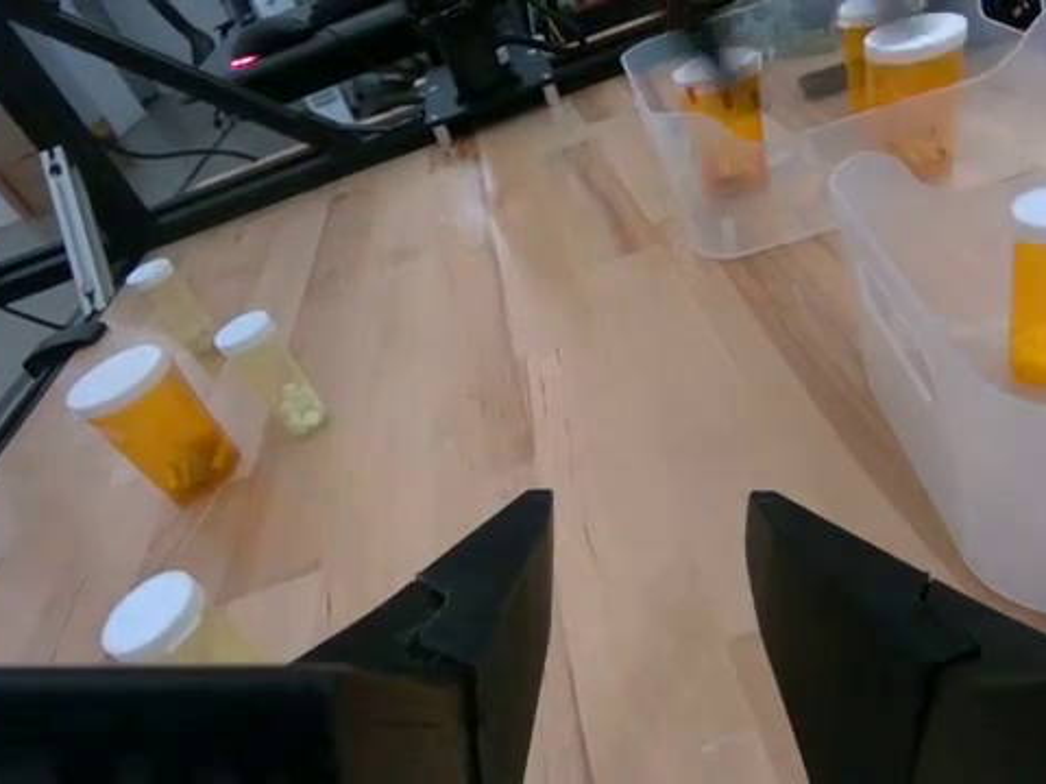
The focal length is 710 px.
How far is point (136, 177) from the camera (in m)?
0.684
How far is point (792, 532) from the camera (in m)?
0.089
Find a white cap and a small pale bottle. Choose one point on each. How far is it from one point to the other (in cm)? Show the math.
White cap: pixel (110, 388), depth: about 30.8 cm
Small pale bottle: pixel (251, 345), depth: about 32.0 cm
Gap in the image plane: about 6.1 cm
Depth gap = 32.0 - 30.8 = 1.2 cm
Straight-line distance = sqrt(gap in the image plane^2 + depth gap^2) = sqrt(6.1^2 + 1.2^2) = 6.2 cm
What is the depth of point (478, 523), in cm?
27.2
